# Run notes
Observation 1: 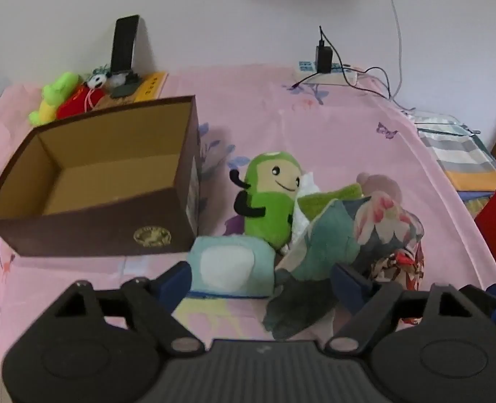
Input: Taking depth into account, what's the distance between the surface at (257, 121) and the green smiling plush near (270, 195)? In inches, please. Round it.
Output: Roughly 8 inches.
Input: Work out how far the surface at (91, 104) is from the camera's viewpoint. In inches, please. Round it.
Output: The surface at (91, 104) sits about 23 inches away.
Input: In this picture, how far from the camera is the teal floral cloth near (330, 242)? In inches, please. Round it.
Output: 9 inches, roughly.
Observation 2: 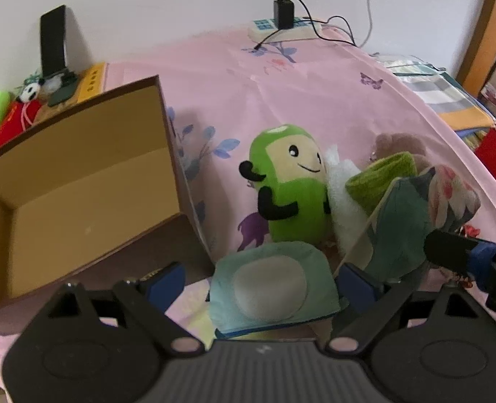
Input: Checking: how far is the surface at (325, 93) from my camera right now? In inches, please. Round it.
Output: I'd estimate 14 inches.
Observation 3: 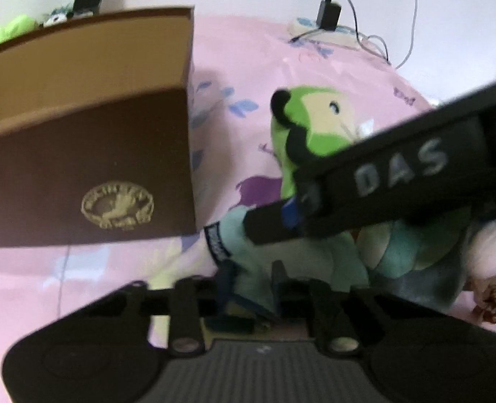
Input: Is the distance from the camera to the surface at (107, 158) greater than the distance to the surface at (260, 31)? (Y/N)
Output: N
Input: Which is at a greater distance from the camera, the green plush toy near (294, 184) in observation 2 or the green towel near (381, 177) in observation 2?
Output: The farther one is the green plush toy.
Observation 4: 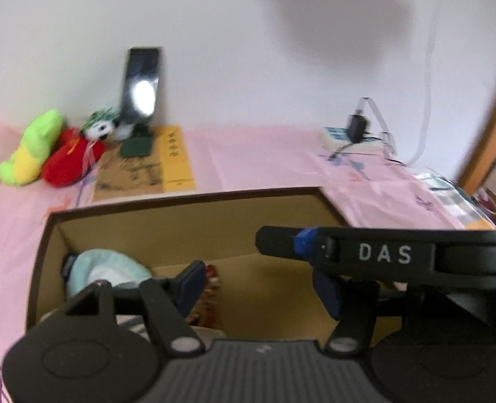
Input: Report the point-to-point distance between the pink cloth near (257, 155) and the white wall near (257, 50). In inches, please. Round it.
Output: Somewhere around 10 inches.
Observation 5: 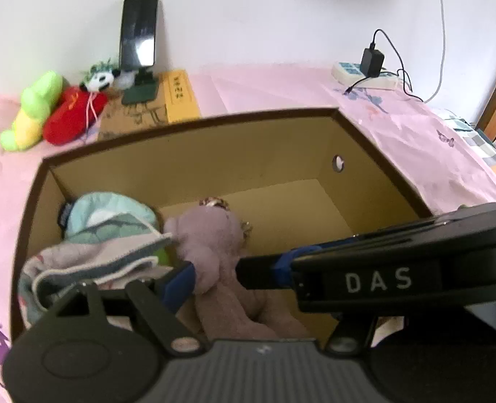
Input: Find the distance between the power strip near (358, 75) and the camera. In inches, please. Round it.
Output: 21 inches from the camera.
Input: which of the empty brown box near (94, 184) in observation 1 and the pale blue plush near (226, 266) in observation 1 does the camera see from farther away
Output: The empty brown box lies farther out.
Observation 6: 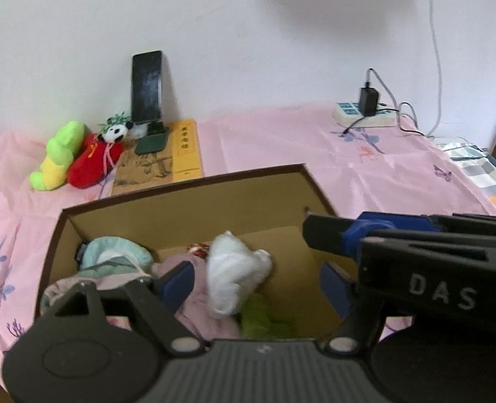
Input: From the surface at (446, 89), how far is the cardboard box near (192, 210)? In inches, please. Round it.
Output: That's roughly 37 inches.
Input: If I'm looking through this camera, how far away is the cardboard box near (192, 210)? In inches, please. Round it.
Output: The cardboard box near (192, 210) sits about 13 inches away.
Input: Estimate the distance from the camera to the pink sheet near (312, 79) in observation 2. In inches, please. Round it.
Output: It's 15 inches away.
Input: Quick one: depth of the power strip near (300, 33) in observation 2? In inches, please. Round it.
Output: It's roughly 19 inches from the lens.
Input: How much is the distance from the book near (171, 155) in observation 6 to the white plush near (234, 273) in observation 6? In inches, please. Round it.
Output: Around 13 inches.
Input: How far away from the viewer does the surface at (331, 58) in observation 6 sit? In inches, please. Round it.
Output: Roughly 23 inches.
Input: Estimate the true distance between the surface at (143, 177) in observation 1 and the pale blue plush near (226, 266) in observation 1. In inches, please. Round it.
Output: 8 inches or so.
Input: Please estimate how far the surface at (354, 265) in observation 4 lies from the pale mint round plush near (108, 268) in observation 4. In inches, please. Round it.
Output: My estimate is 10 inches.
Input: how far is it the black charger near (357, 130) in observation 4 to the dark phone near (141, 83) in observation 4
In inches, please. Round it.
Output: About 19 inches.
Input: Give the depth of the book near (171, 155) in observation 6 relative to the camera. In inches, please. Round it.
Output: Looks like 21 inches.
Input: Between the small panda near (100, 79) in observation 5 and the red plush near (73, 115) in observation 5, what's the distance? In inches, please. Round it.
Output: I get 3 inches.
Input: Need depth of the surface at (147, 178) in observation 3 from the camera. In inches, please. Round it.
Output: About 5 inches from the camera.
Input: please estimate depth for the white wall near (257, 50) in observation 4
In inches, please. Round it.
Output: It's 21 inches away.
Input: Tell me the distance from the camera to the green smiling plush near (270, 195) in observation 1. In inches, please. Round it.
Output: That's 12 inches.
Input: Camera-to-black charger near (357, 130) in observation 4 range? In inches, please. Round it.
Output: The black charger near (357, 130) in observation 4 sits about 23 inches away.
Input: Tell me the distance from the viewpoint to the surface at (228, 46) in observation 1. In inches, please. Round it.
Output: That's 25 inches.
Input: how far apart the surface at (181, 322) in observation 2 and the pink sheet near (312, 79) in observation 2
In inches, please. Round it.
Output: It's about 14 inches.
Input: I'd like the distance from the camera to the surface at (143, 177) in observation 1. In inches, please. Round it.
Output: The camera is 15 inches from the surface at (143, 177) in observation 1.
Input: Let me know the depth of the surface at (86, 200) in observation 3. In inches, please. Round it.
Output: The surface at (86, 200) in observation 3 sits about 5 inches away.
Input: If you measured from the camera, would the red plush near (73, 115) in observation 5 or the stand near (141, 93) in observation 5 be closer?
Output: The red plush is in front.
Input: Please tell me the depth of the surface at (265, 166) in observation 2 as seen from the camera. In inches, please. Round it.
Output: About 9 inches.
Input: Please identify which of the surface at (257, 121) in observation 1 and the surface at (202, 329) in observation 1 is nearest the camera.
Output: That would be the surface at (202, 329) in observation 1.
